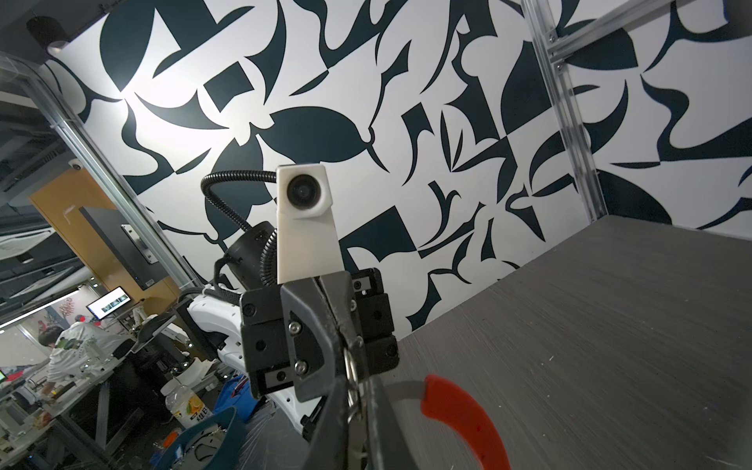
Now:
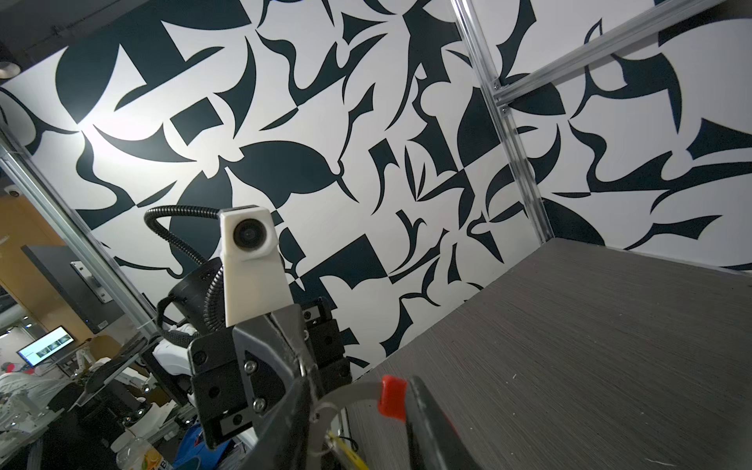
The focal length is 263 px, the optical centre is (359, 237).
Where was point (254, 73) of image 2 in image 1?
[284, 34]
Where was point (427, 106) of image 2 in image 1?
[468, 65]
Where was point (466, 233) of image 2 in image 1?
[504, 207]
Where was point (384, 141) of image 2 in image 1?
[419, 106]
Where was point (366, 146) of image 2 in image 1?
[398, 111]
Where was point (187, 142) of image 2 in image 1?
[220, 109]
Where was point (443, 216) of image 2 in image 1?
[479, 188]
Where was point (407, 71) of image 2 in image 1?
[448, 24]
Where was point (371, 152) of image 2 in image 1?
[404, 117]
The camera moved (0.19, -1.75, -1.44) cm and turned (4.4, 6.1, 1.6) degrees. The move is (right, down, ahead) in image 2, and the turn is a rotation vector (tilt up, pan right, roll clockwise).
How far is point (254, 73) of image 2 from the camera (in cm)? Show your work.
In image 1: (284, 34)
Lens distortion: small, but non-square pixels can throw off triangulation
Depth by eye ≈ 60.8 cm
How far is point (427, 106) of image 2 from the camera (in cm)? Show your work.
In image 1: (468, 65)
Lens distortion: small, but non-square pixels can throw off triangulation
Depth by eye ≈ 69.4 cm
